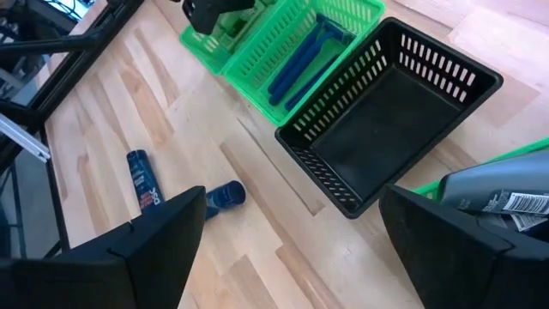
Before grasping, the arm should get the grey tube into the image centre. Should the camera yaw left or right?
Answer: Right.
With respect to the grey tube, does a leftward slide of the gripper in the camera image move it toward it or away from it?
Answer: Away from it.
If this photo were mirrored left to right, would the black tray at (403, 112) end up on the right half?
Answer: No.
